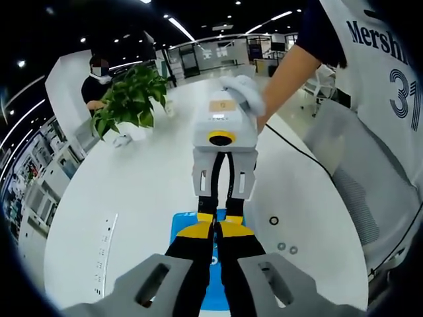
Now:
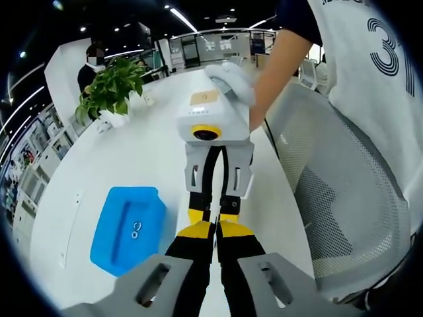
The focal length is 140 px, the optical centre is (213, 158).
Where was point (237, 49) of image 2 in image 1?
[234, 55]
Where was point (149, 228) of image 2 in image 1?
hidden
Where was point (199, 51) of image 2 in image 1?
[198, 60]
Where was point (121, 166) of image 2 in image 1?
[163, 184]
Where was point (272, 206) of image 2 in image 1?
[327, 204]
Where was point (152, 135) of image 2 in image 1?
[191, 149]
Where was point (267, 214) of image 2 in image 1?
[326, 212]
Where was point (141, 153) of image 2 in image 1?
[186, 169]
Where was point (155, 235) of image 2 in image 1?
hidden
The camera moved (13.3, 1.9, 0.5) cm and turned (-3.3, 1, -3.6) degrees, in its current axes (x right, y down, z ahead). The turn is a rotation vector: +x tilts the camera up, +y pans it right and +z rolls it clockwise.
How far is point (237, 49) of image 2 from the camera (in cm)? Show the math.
Same point in image 1: (234, 55)
Lens distortion: too large to triangulate
Depth by eye ≈ 438.3 cm
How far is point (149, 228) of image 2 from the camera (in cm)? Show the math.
Same point in image 1: hidden, so can't triangulate
Depth by eye ≈ 17.6 cm
